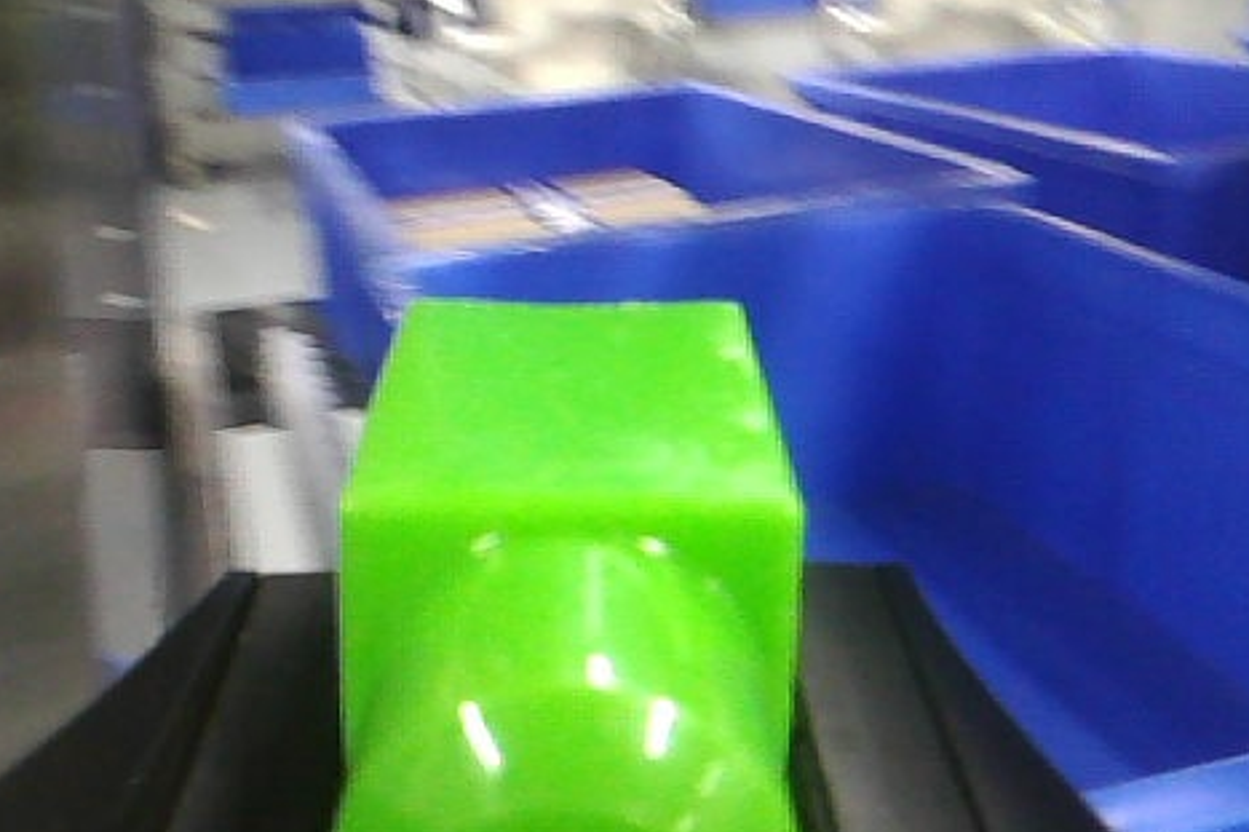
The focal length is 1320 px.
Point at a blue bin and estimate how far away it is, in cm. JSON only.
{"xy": [1108, 418], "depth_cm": 58.6}
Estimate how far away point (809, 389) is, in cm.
66.9
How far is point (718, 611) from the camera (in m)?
0.090
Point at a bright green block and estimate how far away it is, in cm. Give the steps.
Position in the image: (568, 605)
Edges: (340, 637), (797, 641)
Apparent span = √((797 - 340)² + (641 - 637)²) = 457 px
Physical span ≈ 3.2 cm
Depth = focal length · physical span / apparent span = 1320 · 3.2 / 457 = 9.2 cm
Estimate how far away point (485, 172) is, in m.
1.002
